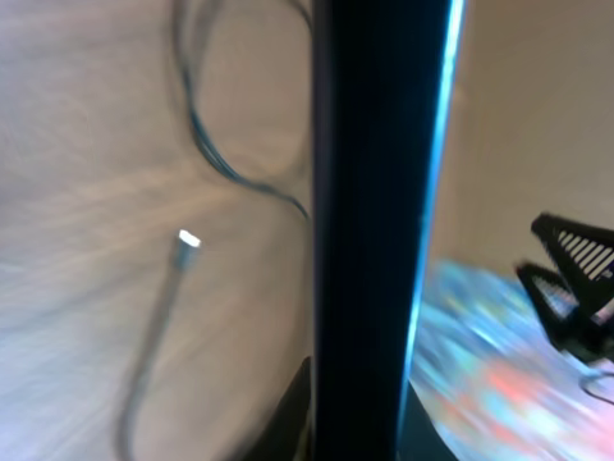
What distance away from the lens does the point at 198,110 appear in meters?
0.347

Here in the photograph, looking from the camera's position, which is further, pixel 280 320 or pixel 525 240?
pixel 525 240

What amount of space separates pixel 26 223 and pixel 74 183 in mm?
38

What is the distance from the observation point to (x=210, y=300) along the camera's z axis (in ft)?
1.349

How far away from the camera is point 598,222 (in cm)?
79.3

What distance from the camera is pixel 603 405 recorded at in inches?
36.91

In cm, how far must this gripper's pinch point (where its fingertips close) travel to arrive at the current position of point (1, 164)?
25.1

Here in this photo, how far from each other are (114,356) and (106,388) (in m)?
0.027

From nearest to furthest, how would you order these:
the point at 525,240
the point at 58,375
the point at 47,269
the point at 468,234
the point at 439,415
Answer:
the point at 47,269 < the point at 58,375 < the point at 525,240 < the point at 468,234 < the point at 439,415

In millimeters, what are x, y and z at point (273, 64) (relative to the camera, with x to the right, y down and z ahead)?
(-32, -158, 398)

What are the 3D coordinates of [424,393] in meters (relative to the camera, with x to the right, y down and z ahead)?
(0.365, 0.507, 1.268)

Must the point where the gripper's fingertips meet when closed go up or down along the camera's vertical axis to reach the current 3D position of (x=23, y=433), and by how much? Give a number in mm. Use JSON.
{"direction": "down", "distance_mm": 108}

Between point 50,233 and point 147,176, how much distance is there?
0.255ft

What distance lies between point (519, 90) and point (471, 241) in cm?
35.5

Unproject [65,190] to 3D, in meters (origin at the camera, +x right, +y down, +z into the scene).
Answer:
(-0.158, -0.027, 0.283)

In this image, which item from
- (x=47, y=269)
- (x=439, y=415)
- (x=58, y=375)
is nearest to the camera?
(x=47, y=269)

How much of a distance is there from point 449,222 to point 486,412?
59.9cm

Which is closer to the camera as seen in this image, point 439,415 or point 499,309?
point 499,309

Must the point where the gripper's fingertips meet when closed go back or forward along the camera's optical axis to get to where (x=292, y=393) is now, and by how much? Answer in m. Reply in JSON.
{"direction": "back", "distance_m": 0.023}

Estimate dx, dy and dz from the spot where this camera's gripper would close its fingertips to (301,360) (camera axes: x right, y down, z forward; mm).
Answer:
(-12, 146, 483)

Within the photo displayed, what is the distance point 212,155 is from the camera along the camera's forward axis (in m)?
0.371

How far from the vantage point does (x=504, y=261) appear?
0.943 metres

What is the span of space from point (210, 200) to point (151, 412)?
20.2 centimetres

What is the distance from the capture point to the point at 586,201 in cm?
79.3

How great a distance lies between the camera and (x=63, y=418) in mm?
321

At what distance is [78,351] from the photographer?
31.8 cm

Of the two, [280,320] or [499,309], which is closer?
[280,320]
